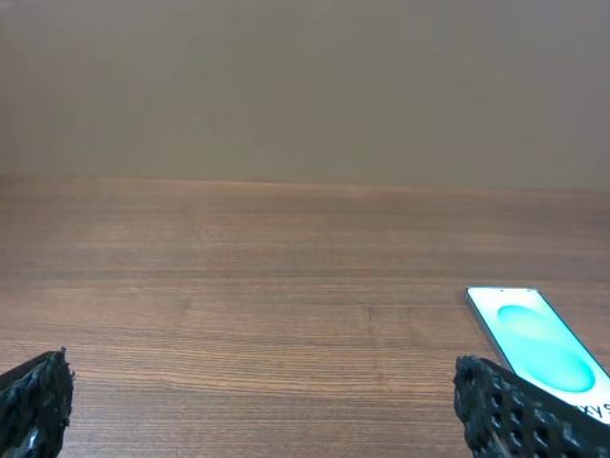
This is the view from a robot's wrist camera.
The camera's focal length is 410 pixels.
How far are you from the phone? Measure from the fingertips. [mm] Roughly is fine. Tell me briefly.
Roughly 323 mm.
